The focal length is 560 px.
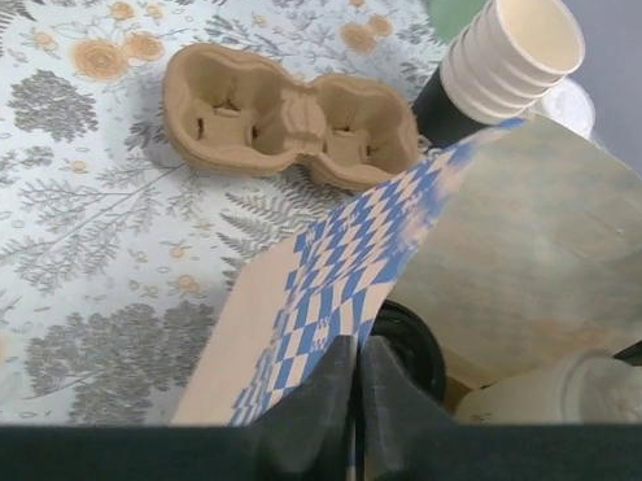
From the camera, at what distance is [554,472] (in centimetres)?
3.1

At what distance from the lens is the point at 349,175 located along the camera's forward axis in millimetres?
459

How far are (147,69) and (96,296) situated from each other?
0.673ft

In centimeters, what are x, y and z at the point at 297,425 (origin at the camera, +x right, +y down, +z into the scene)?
(-0.3, 2.8, 8.4)

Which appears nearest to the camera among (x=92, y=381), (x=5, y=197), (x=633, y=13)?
(x=92, y=381)

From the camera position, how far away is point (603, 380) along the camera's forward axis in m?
0.293

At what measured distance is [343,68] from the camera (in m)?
0.583

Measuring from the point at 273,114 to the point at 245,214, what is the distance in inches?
3.38

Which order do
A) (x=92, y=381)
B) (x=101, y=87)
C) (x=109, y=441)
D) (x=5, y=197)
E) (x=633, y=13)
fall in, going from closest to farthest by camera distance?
1. (x=109, y=441)
2. (x=92, y=381)
3. (x=5, y=197)
4. (x=101, y=87)
5. (x=633, y=13)

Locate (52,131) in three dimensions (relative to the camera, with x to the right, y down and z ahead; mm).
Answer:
(-202, -82, 442)

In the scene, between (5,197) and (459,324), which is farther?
(5,197)

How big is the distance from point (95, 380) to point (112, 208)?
129 mm

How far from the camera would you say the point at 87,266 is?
413 millimetres

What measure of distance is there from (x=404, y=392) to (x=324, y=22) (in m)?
0.560

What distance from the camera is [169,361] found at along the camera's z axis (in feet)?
1.334

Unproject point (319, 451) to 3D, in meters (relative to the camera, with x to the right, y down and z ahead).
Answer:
(0.000, 0.028, 0.073)

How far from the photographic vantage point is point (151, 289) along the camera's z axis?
42.2 cm

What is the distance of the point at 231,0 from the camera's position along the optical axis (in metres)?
0.559

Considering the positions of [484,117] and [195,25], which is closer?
[484,117]

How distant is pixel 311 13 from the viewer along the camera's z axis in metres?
0.594

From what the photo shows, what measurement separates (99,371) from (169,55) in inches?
11.01

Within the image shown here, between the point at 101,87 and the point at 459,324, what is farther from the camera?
the point at 101,87

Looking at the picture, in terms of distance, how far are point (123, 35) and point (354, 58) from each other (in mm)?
225
